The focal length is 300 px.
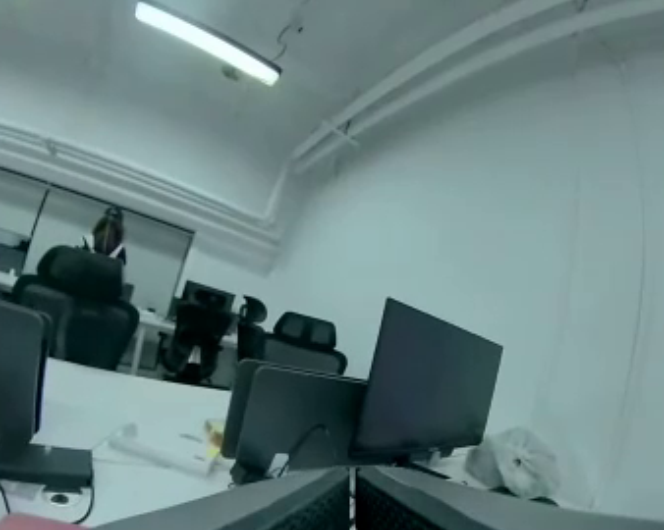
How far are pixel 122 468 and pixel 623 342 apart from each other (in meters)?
1.479

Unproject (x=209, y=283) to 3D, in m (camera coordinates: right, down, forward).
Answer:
(-1.456, 0.190, 3.411)

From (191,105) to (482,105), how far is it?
2.969 meters

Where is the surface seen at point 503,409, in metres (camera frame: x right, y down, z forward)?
(0.720, 0.581, 1.018)

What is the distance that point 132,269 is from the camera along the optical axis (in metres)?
3.098

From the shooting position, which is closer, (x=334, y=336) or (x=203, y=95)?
(x=334, y=336)

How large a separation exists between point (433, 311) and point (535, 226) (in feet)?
2.214

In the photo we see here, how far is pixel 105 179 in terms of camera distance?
9.271ft

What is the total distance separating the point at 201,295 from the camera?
253.3 cm

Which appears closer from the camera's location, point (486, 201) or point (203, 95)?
point (486, 201)

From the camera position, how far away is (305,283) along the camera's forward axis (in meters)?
2.910

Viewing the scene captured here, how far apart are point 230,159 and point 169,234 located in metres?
1.114

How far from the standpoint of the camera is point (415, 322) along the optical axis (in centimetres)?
66.9

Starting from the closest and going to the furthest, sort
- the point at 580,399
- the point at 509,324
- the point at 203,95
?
1. the point at 580,399
2. the point at 509,324
3. the point at 203,95

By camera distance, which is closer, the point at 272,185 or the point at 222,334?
the point at 222,334

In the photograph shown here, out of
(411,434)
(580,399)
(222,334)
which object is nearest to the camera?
(411,434)

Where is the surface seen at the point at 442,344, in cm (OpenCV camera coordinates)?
(29.3, 20.4, 72.5)

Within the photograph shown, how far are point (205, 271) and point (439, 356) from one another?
10.597 ft

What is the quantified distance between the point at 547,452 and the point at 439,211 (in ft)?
4.727

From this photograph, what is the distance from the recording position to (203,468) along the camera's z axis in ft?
1.595

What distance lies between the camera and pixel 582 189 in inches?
42.65

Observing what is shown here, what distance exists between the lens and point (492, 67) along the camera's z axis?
1.868 meters

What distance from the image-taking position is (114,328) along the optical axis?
997 mm
